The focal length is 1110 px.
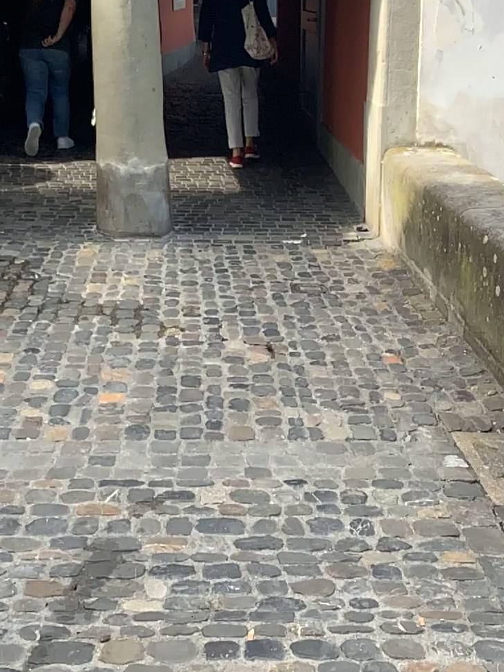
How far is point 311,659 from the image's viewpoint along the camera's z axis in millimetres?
2690

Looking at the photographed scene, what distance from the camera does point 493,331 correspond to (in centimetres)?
456

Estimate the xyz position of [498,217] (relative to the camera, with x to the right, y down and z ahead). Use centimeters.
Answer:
(101, -49, 452)

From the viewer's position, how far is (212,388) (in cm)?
432

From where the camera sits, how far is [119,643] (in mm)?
2727

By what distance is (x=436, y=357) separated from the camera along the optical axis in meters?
4.84

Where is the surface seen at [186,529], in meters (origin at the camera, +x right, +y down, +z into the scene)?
(-0.19, 0.57, 3.30)

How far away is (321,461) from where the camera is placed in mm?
3769

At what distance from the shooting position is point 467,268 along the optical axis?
479 centimetres

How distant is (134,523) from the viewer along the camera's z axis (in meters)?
3.32

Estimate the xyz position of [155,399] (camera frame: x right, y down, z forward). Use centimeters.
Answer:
(-36, 24, 422)

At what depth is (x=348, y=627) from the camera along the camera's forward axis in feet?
9.28
